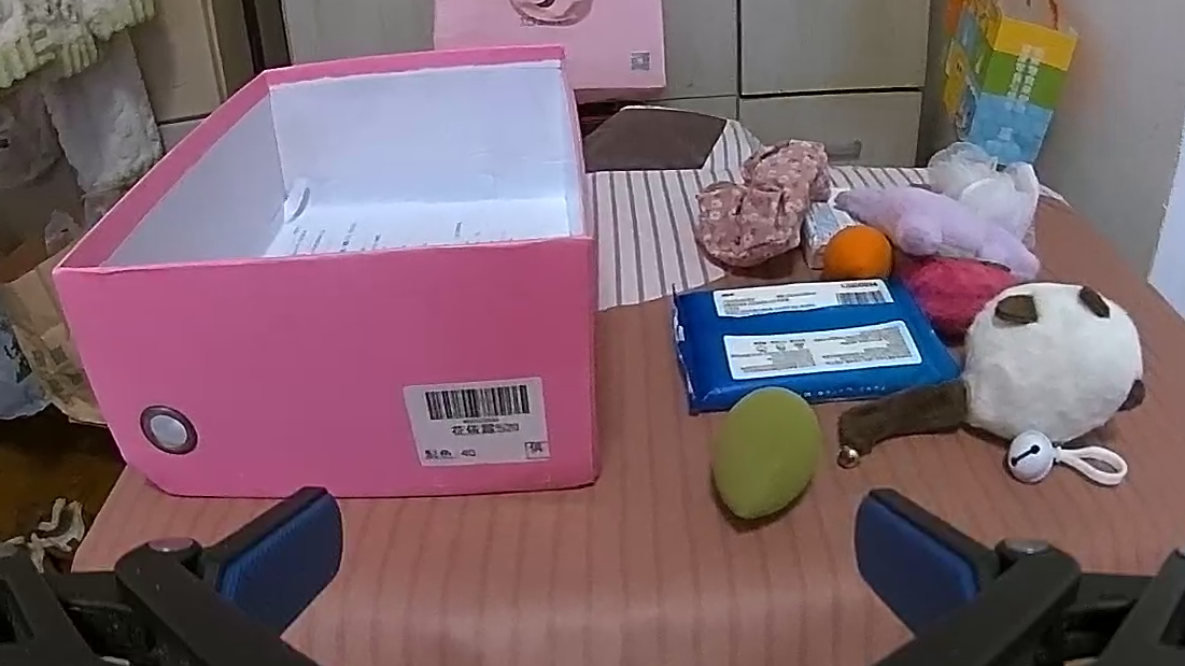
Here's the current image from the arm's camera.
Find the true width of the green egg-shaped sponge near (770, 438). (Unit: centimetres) Roughly 4.0 centimetres.
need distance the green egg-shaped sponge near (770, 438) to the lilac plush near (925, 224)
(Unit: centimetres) I get 16.7 centimetres.
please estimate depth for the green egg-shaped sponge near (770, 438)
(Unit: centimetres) The depth is 28.7 centimetres.
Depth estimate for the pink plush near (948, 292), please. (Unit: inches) It's roughly 14.6 inches from the lens.
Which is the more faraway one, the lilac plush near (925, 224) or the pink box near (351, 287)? Looks like the lilac plush.
